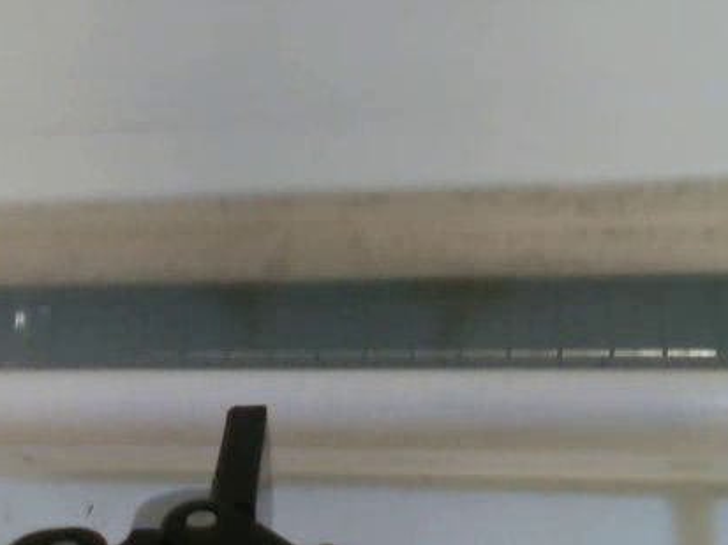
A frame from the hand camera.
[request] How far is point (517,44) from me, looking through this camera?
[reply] I'd say 272 mm.
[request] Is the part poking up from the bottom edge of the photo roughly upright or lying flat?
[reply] Roughly upright, leaning slightly
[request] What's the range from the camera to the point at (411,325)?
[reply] I'd say 543 mm.
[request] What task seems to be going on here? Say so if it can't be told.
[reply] Unclear; no distinct task visible
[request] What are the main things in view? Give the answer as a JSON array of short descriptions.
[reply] ["pale grey-white surface", "beige horizontal band", "dark blue-grey strip", "white ledge", "black gripper-like part"]
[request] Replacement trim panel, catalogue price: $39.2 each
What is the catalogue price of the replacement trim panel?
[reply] The replacement trim panel costs $39.2 each.
